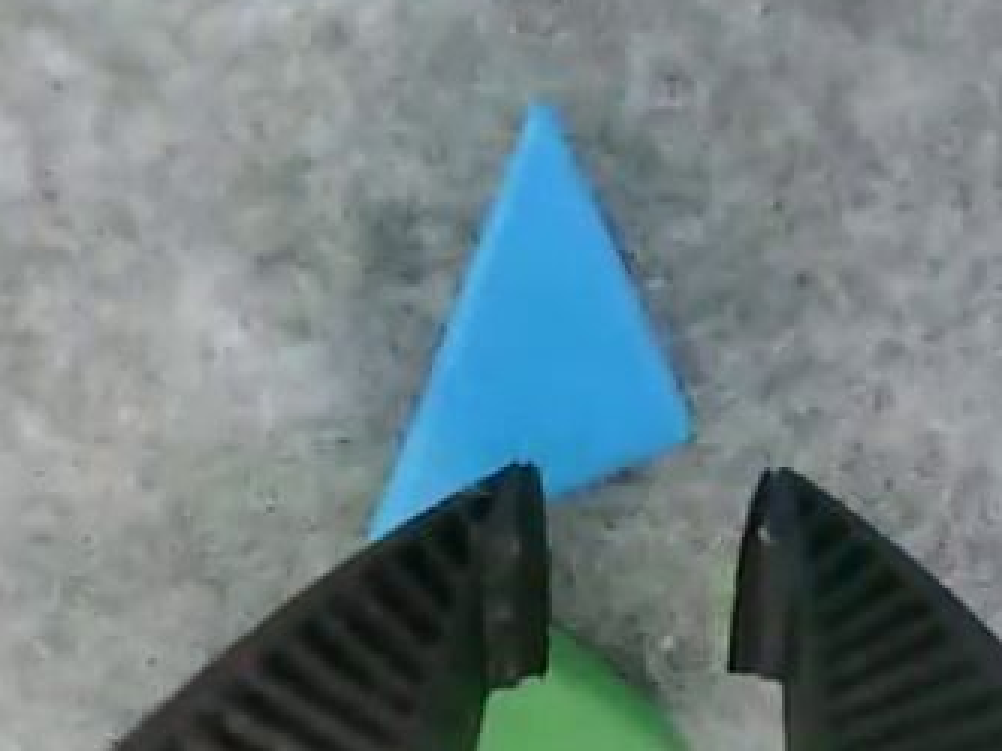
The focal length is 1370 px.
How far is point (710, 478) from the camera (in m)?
0.141
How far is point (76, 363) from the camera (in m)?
0.133
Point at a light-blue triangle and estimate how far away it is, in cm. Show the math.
Position in the image: (553, 381)
Opposite edges: (450, 317), (684, 406)
Apparent size = sqrt((684 - 450)^2 + (406 - 317)^2) = 250 px
Physical size ≈ 2.4 cm
Distance = focal length * physical size / apparent size = 1370 * 2.4 / 250 = 13.2 cm
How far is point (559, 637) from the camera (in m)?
0.141
